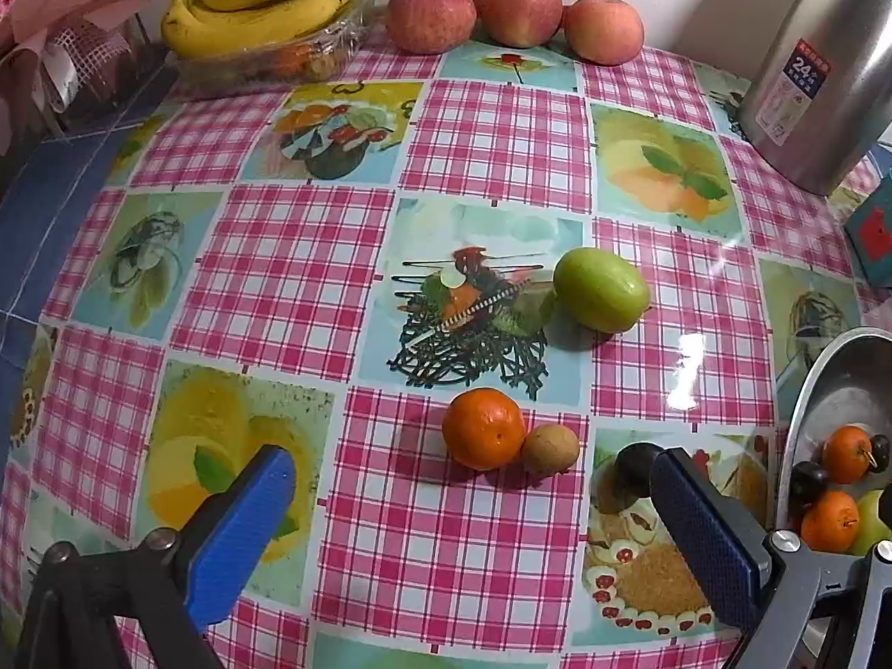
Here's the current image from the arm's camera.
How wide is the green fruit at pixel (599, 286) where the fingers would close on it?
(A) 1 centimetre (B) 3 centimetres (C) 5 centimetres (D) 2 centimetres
(C) 5 centimetres

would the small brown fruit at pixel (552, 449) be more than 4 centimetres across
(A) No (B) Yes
(A) No

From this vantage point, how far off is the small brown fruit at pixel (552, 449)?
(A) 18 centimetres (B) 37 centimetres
(A) 18 centimetres

